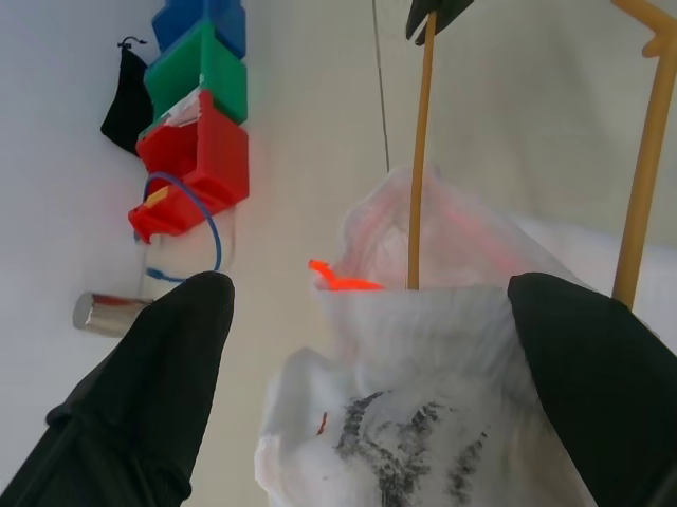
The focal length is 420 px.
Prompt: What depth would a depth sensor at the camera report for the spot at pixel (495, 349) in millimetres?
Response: approximately 94 mm

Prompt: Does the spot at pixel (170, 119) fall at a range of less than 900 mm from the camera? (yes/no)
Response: yes

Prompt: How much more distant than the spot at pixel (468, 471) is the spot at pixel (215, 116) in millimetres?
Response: approximately 408 mm

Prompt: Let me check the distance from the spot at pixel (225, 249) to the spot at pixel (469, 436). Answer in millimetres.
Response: approximately 452 mm

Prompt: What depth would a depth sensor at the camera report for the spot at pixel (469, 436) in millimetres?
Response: approximately 90 mm

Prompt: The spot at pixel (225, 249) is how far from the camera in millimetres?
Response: approximately 508 mm

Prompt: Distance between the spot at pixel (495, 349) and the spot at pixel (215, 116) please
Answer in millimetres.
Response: approximately 478 mm

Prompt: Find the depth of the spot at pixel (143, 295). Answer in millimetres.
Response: approximately 590 mm

